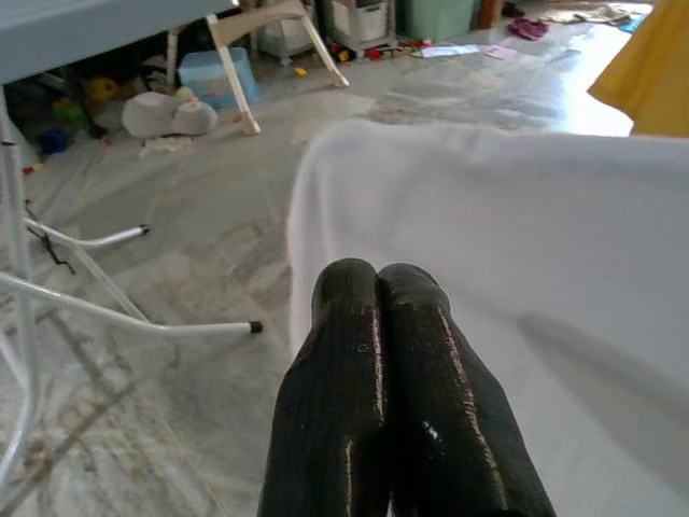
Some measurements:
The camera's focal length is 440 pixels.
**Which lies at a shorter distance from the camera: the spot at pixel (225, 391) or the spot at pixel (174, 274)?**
spot at pixel (225, 391)

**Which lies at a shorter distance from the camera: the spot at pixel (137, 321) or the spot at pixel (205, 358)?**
spot at pixel (137, 321)

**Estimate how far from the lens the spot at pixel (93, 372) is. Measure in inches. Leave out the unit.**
39.3

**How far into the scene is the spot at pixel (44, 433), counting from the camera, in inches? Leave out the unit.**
35.6

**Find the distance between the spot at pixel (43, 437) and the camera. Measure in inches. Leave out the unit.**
35.4

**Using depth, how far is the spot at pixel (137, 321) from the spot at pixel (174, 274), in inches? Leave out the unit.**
13.4

